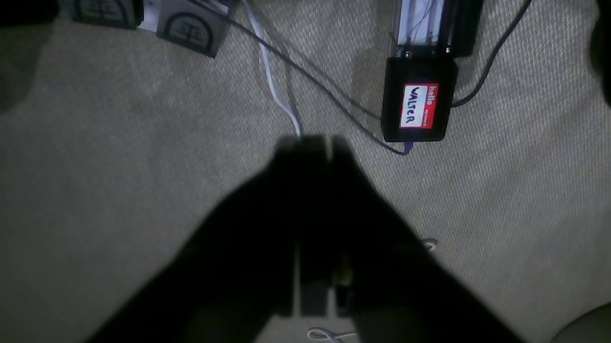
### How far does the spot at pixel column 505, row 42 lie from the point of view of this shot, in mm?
674 millimetres

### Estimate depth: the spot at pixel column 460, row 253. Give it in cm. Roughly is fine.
94 centimetres

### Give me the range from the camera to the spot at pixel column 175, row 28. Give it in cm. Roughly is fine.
60 centimetres

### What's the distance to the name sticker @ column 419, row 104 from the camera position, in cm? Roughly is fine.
62 centimetres

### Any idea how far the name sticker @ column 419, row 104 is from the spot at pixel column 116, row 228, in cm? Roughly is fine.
65 centimetres

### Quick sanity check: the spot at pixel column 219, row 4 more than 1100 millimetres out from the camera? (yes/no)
no

